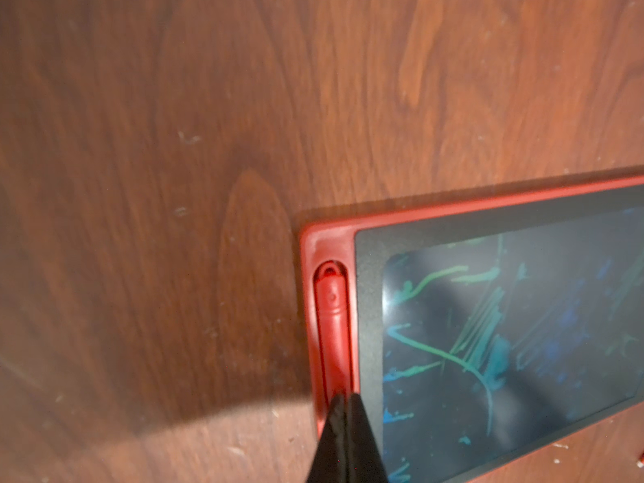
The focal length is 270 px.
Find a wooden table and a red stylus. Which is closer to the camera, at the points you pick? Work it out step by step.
Wooden table: pixel (132, 164), depth ≈ 5.9 cm
Red stylus: pixel (332, 324), depth ≈ 8.1 cm
Compare the depths: 5.9 < 8.1
Answer: wooden table
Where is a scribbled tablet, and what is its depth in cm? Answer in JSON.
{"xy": [513, 324], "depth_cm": 11.0}
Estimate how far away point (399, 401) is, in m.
0.104
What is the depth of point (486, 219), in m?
0.088
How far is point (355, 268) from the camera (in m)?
0.080
